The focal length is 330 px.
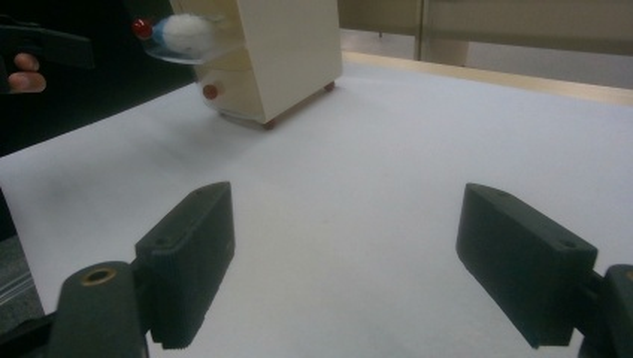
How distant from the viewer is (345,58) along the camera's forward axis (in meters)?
0.622

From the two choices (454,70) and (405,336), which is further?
(454,70)

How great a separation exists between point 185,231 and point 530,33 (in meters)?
1.712

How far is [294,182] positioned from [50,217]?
0.809 feet

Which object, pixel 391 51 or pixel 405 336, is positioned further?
pixel 391 51

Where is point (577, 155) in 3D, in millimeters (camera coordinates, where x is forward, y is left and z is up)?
(290, -236, 22)

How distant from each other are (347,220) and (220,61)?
0.735 ft

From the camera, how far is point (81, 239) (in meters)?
0.287

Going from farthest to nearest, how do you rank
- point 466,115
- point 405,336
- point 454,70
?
point 454,70, point 466,115, point 405,336

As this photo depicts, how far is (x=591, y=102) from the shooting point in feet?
1.173

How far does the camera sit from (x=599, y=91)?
40.4 cm

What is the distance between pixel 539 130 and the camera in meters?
0.327

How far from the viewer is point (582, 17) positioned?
1.199m

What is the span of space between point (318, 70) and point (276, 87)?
0.077 metres

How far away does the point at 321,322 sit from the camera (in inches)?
7.80

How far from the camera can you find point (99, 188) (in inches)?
13.71

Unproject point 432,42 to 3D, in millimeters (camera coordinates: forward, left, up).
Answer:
(1757, -638, 750)

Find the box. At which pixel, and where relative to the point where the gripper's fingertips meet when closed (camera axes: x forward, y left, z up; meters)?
(276,51), offset (0.247, 0.052, 0.151)
